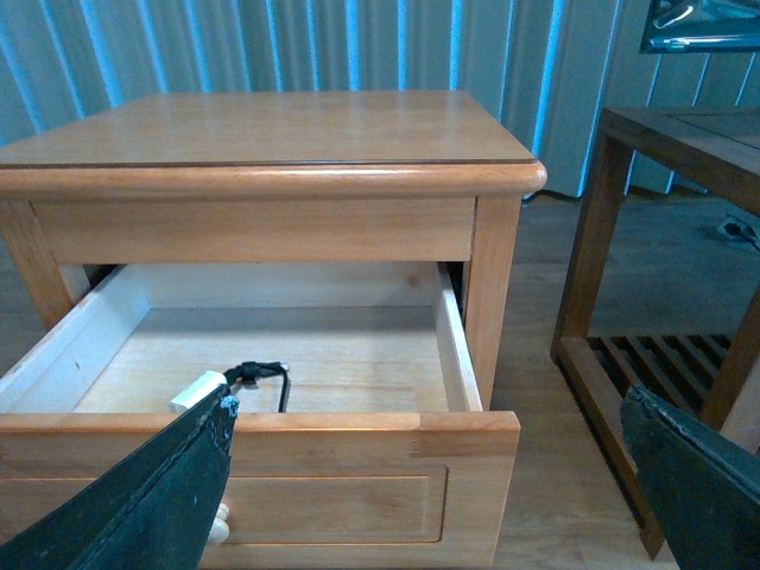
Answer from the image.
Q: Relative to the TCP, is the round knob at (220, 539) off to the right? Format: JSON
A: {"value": false}
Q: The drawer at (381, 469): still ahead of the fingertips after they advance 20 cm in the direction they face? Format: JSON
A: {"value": false}
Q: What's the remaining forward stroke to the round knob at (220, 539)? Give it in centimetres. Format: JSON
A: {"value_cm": 9.3}
